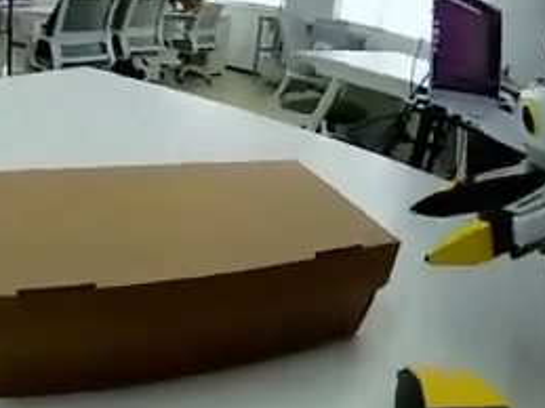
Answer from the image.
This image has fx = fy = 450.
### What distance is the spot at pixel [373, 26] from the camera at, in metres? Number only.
4.679

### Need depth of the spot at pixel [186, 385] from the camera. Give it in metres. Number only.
0.276

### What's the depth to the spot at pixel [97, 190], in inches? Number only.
12.0

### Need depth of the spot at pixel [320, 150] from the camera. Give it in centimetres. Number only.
78.8

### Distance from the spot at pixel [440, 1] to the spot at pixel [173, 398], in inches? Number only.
33.2

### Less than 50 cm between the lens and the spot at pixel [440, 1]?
No.

